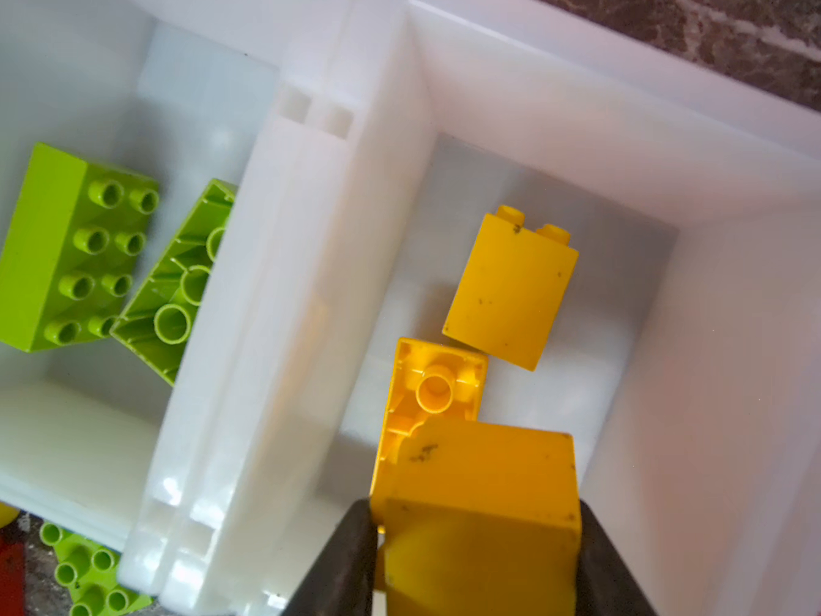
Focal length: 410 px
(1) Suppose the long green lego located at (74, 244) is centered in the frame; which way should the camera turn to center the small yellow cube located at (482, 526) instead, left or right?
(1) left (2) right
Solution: 2
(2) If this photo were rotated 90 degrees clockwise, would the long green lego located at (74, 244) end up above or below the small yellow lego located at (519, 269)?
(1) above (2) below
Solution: 1
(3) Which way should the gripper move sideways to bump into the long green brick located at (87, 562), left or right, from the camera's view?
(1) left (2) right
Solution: 1
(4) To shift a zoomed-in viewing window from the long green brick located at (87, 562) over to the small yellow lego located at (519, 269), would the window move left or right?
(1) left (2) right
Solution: 2
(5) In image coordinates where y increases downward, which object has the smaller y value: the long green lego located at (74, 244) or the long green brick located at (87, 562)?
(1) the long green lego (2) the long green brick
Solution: 1
